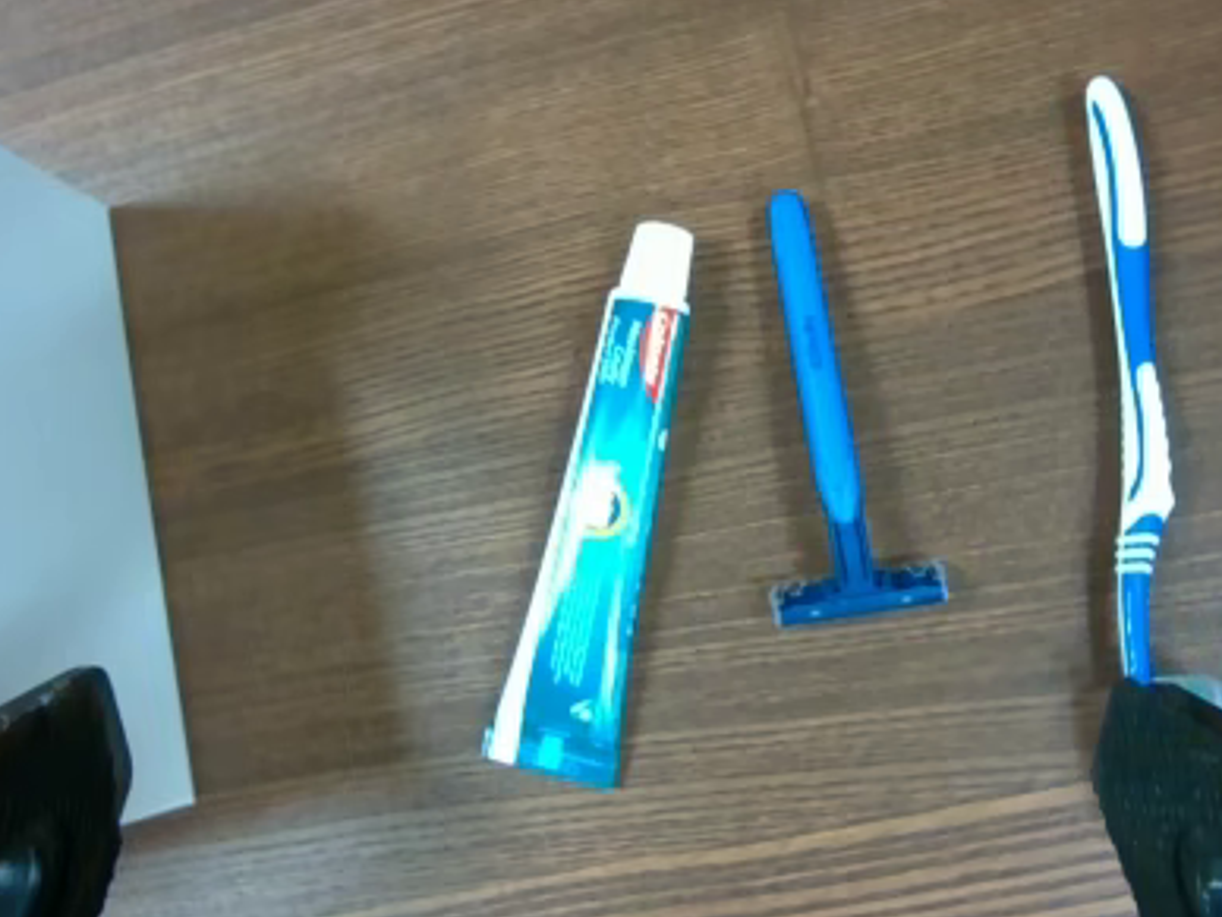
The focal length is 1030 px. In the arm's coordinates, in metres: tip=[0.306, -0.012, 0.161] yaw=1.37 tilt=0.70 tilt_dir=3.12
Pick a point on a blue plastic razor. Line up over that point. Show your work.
Blue plastic razor: pixel (867, 590)
Where the gripper would land: (739, 659)
Offset right in the image ≈ 0.032 m
Offset up in the image ≈ 0.017 m
Image right, in the arm's axes = (cos(yaw), sin(yaw)) = (cos(1.37), sin(1.37)) = (0.199, 0.980)
Image up, in the arm's axes = (-sin(yaw), cos(yaw)) = (-0.980, 0.199)
Move = offset right * image right + offset up * image up = 0.032 * (0.199, 0.980) + 0.017 * (-0.980, 0.199) = (-0.010, 0.035) m
New position = tip + move = (0.306, -0.012) + (-0.010, 0.035) = (0.296, 0.023) m
Distance to move = sqrt((-0.010)^2 + 0.035^2) = 0.036 m
Lined up before moving (within 0.02 m)? 0.036 >= 0.02, so no
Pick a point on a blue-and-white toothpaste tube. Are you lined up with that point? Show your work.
Blue-and-white toothpaste tube: pixel (559, 720)
Where the gripper would land: (739, 659)
Offset right in the image ≈ -0.045 m
Offset up in the image ≈ -0.014 m
Image right, in the arm's axes = (cos(yaw), sin(yaw)) = (cos(1.37), sin(1.37)) = (0.199, 0.980)
Image up, in the arm's axes = (-sin(yaw), cos(yaw)) = (-0.980, 0.199)
Move = offset right * image right + offset up * image up = -0.045 * (0.199, 0.980) + (-0.014) * (-0.980, 0.199) = (0.005, -0.047) m
New position = tip + move = (0.306, -0.012) + (0.005, -0.047) = (0.311, -0.059) m
Distance to move = sqrt(0.005^2 + (-0.047)^2) = 0.047 m
Lined up (within 0.02 m)? 0.047 >= 0.02, so no
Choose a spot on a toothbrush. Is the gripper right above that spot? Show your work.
Toothbrush: pixel (1119, 162)
Where the gripper would land: (739, 659)
Offset right in the image ≈ 0.102 m
Offset up in the image ≈ 0.125 m
Image right, in the arm's axes = (cos(yaw), sin(yaw)) = (cos(1.37), sin(1.37)) = (0.199, 0.980)
Image up, in the arm's axes = (-sin(yaw), cos(yaw)) = (-0.980, 0.199)
Move = offset right * image right + offset up * image up = 0.102 * (0.199, 0.980) + 0.125 * (-0.980, 0.199) = (-0.102, 0.125) m
New position = tip + move = (0.306, -0.012) + (-0.102, 0.125) = (0.204, 0.113) m
Distance to move = sqrt((-0.102)^2 + 0.125^2) = 0.161 m
Lined up (within 0.02 m)? 0.161 >= 0.02, so no
